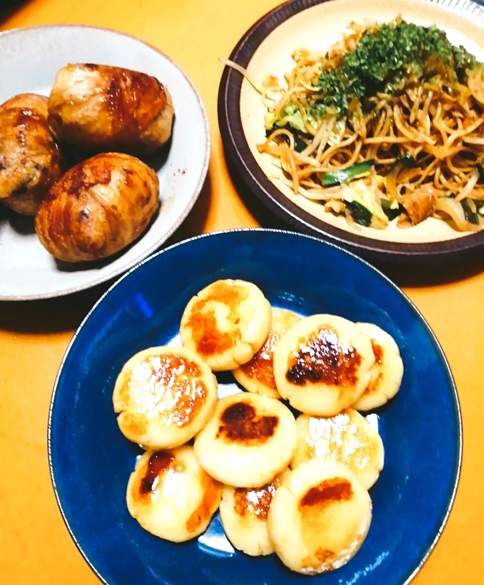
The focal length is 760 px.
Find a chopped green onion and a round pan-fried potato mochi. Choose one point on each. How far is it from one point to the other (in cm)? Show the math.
Chopped green onion: at (346, 174), depth ≈ 49.6 cm
Round pan-fried potato mochi: at (319, 517), depth ≈ 36.0 cm
Difference across the image ≈ 18.6 cm
Depth difference = 49.6 - 36.0 = 13.6 cm
Total distance = √(difference across the image² + depth difference²) = √(18.6² + 13.6²) = 23.0 cm
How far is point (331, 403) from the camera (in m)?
0.386
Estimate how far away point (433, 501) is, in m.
0.372
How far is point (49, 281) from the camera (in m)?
0.430
